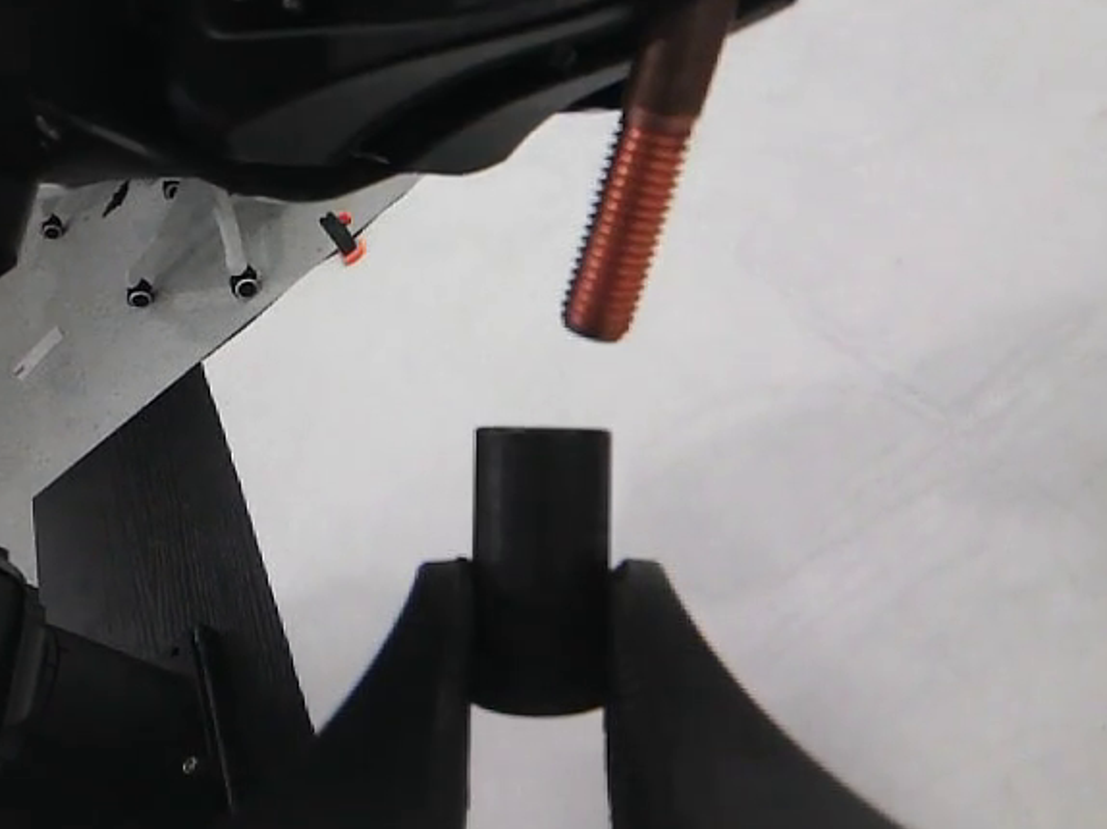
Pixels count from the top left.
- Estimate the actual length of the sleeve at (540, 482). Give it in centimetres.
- 3.2 cm
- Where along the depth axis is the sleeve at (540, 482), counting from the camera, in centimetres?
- 11.2 cm
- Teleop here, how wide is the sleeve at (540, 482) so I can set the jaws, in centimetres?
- 1.6 cm
